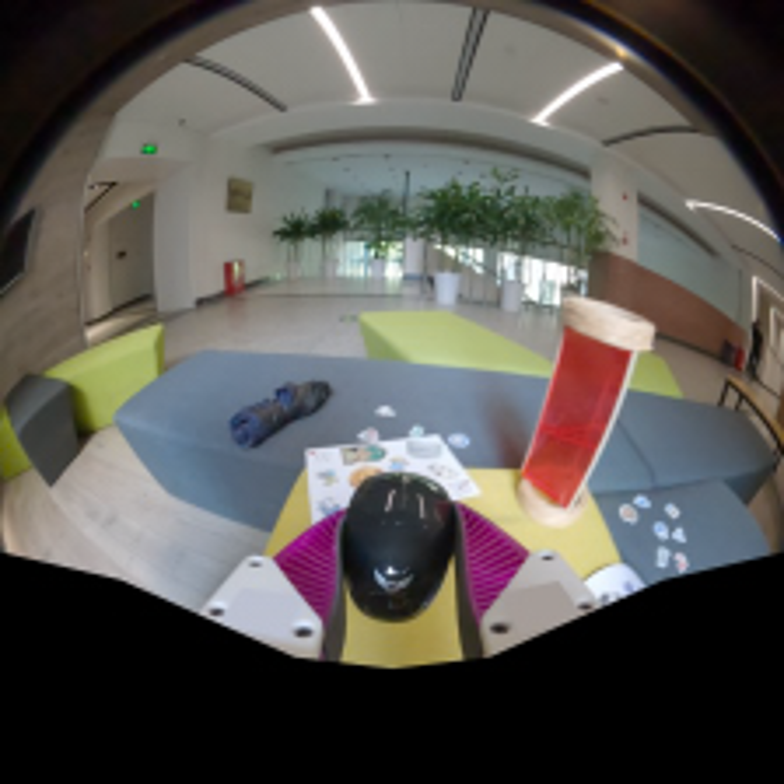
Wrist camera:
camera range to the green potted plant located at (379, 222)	5.418 m
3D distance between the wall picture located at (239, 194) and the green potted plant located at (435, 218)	3.619 m
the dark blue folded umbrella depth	0.502 m
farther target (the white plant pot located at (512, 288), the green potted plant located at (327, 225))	the green potted plant
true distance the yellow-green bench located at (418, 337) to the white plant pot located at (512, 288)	3.190 m
